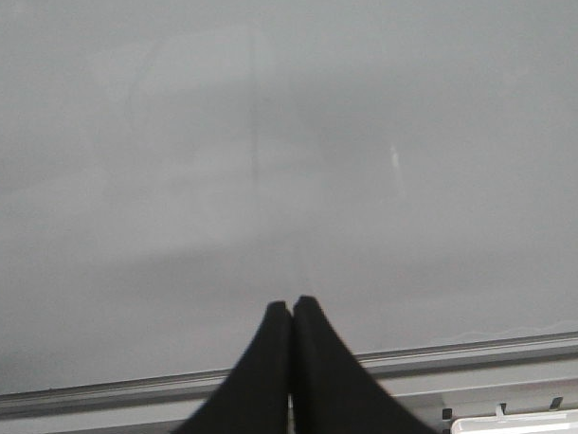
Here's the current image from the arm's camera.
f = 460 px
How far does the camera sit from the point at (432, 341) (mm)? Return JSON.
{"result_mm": 297}
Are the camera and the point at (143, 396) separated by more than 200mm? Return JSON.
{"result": true}
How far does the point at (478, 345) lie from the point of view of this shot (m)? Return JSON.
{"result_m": 0.292}
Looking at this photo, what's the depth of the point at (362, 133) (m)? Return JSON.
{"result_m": 0.232}
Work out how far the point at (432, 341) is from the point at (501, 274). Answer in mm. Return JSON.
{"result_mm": 63}
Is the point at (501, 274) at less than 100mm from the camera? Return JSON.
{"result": false}
